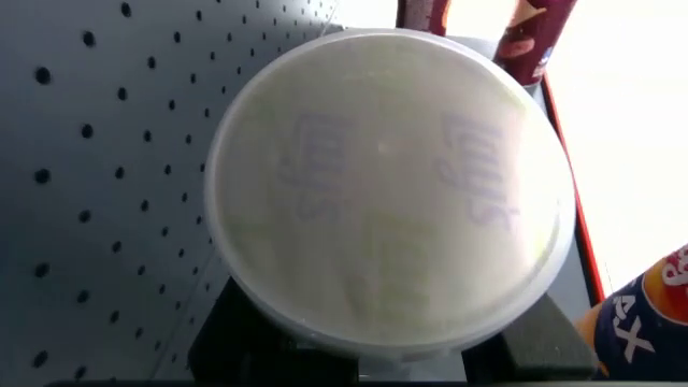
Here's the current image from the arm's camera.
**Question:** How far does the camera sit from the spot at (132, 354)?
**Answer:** 8.3in

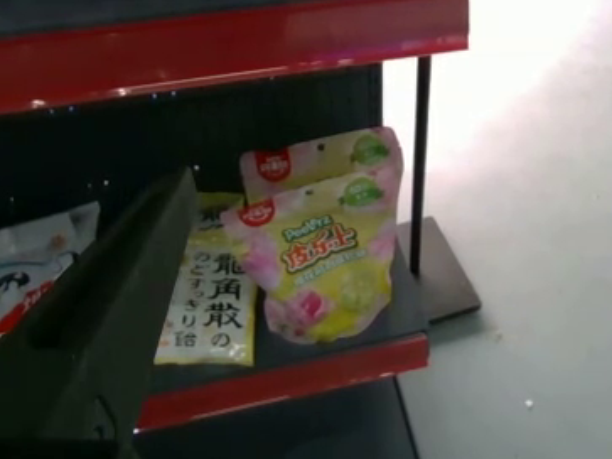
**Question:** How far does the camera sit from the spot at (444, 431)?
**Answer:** 46.3in

